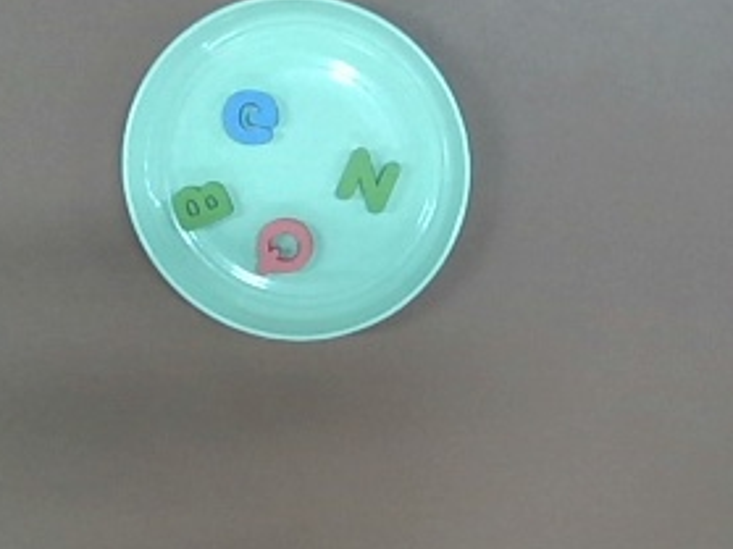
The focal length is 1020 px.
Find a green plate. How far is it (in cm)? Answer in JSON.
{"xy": [295, 140], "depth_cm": 60.0}
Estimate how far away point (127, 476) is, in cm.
64.3
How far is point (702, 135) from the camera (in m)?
0.606
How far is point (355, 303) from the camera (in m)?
0.608
